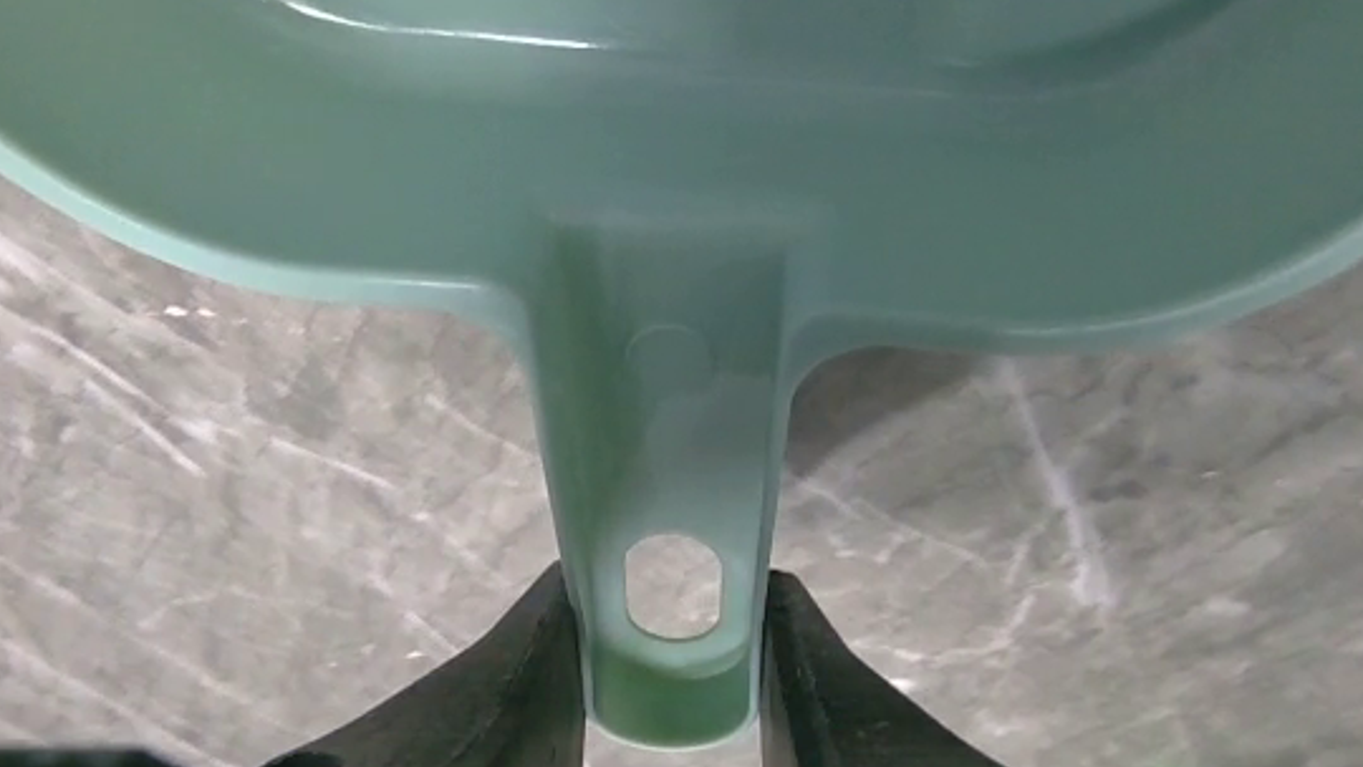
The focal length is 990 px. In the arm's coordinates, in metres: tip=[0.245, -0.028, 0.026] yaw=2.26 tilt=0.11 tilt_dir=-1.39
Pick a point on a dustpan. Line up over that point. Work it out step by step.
Dustpan: at (728, 89)
Spot straight below the gripper: (684, 590)
Gap right in the picture ≈ 0.004 m
Gap up in the picture ≈ 0.071 m
Picture right, in the arm's axes = (cos(yaw), sin(yaw)) = (cos(2.26), sin(2.26)) = (-0.636, 0.772)
Picture up, in the arm's axes = (-sin(yaw), cos(yaw)) = (-0.772, -0.636)
Move = gap right × picture right + gap up × picture up = 0.004 × (-0.636, 0.772) + 0.071 × (-0.772, -0.636) = (-0.057, -0.042) m
Target = tip + move = (0.245, -0.028) + (-0.057, -0.042) = (0.188, -0.070) m
Distance to move = √((-0.057)² + (-0.042)²) = 0.071 m
Lined up before moving (within 0.02 m)? 0.071 ≥ 0.02, so no
